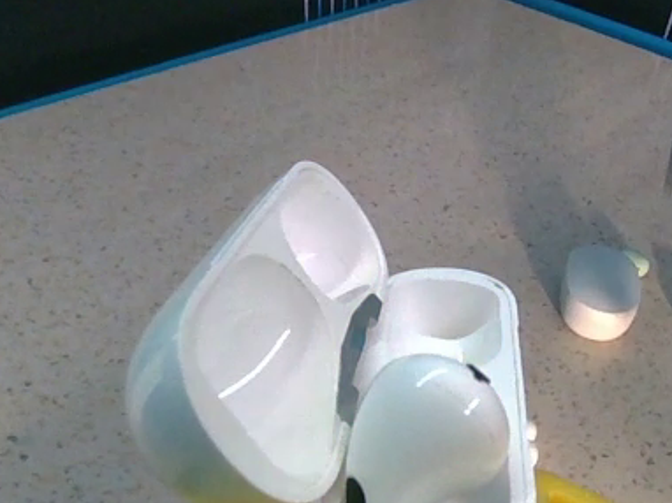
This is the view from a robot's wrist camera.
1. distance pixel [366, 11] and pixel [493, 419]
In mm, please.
753 millimetres.
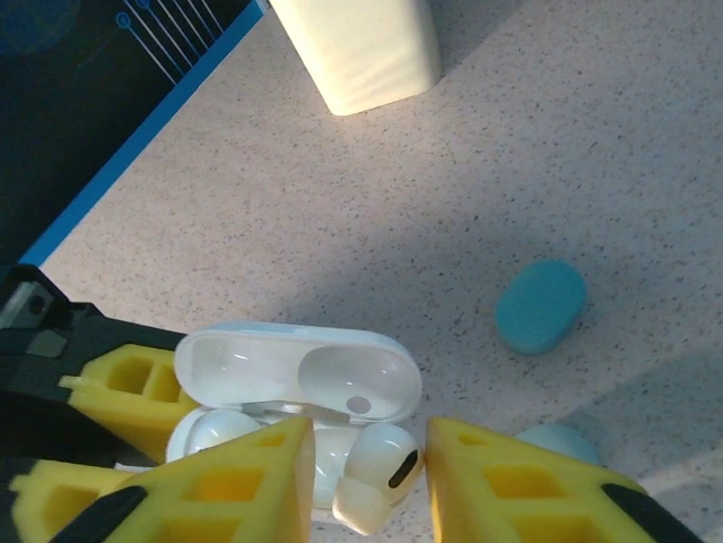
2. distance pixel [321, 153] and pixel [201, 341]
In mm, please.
349 millimetres.
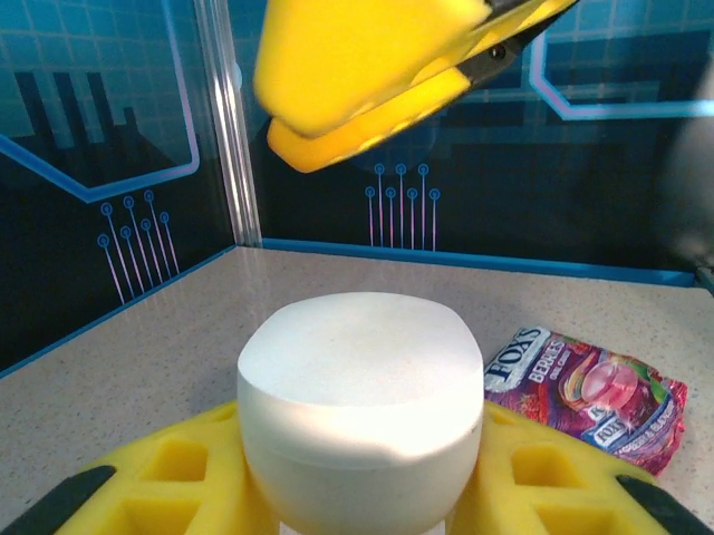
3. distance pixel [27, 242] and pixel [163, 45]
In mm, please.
350 millimetres.
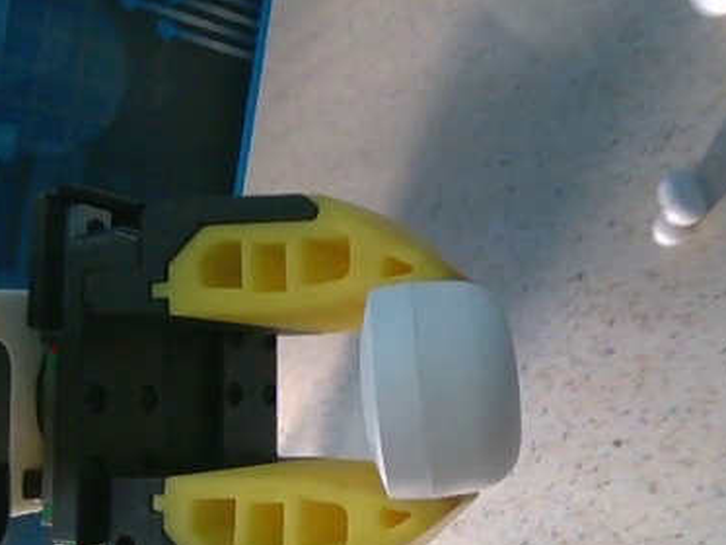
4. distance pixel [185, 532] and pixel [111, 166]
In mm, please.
710 millimetres.
